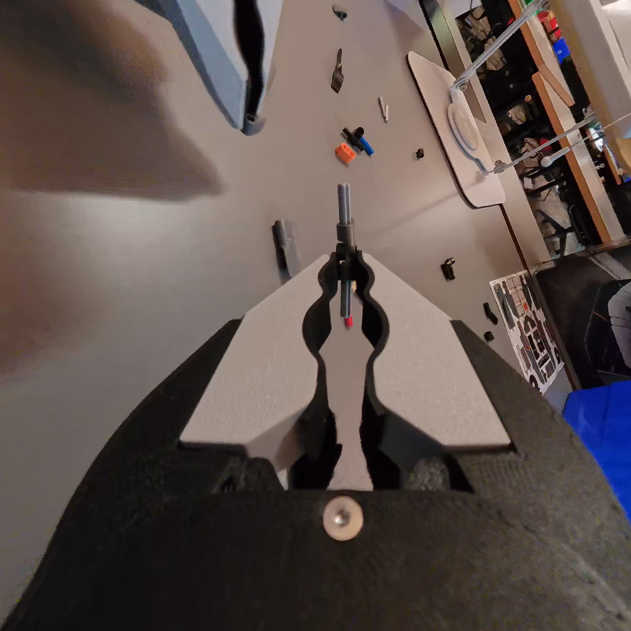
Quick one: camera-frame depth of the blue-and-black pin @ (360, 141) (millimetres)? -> 276
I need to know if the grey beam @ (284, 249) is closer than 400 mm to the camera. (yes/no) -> yes
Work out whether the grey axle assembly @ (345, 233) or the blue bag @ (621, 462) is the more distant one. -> blue bag
